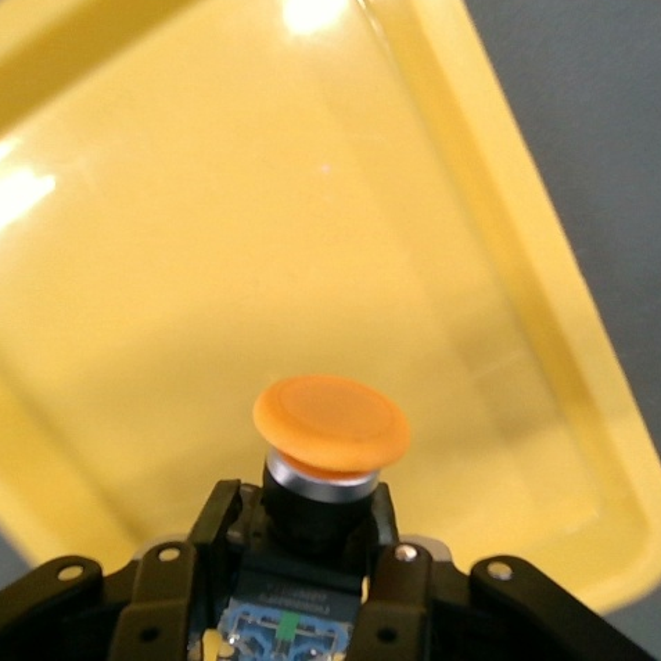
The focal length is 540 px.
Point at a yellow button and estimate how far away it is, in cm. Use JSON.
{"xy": [329, 424], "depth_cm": 12.8}
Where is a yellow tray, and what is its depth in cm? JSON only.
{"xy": [160, 204], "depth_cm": 22.0}
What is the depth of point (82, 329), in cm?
23.7
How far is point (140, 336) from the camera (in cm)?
23.7
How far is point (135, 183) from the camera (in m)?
0.22
